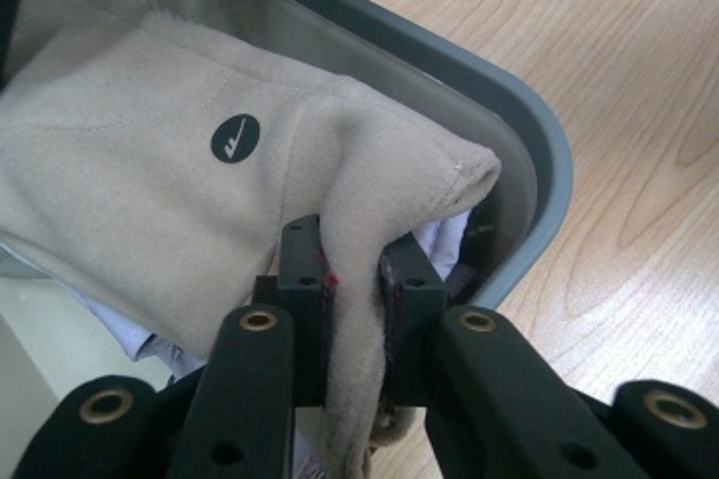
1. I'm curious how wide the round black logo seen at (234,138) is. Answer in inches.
That'd be about 0.7 in.
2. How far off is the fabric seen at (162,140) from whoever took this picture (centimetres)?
Estimated at 15.2 cm.
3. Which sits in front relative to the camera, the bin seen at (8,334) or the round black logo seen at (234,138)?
The round black logo, by the look of it.
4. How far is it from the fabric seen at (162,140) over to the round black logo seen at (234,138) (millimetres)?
About 28 mm, straight-line.
